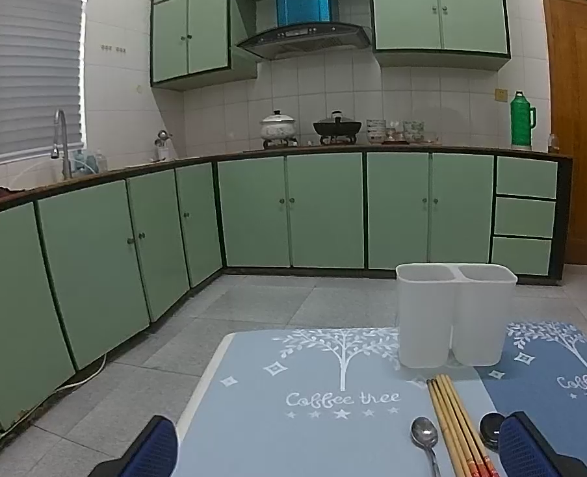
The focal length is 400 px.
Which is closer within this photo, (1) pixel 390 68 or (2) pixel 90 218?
(2) pixel 90 218

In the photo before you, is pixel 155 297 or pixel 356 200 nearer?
pixel 155 297

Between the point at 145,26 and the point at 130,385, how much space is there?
94.60 inches

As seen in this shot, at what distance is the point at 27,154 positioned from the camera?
1699 millimetres

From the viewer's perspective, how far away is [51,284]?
1.296 m

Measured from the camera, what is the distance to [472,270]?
49.5 centimetres

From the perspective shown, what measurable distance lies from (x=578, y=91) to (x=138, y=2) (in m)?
3.124

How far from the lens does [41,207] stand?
4.110 feet

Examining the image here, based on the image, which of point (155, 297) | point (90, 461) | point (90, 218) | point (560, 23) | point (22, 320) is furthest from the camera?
point (560, 23)

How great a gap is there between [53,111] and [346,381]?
85.21 inches

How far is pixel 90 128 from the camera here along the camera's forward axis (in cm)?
212.5

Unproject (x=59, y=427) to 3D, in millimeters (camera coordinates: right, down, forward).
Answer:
(-854, 617, 1119)

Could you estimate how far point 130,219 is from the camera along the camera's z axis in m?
1.703

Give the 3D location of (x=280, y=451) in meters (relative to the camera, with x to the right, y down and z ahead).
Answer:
(-0.017, 0.208, 0.353)

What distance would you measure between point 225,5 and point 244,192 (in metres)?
1.301

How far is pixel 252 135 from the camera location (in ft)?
9.637

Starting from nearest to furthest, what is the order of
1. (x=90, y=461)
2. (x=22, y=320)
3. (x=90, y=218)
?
1. (x=90, y=461)
2. (x=22, y=320)
3. (x=90, y=218)

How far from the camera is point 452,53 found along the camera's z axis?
2.027 meters

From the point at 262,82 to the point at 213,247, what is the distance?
1.287 metres

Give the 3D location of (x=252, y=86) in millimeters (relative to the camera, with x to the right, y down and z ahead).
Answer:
(-325, -1153, 2849)

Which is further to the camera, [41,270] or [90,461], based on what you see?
[41,270]

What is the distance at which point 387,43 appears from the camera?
6.851 feet
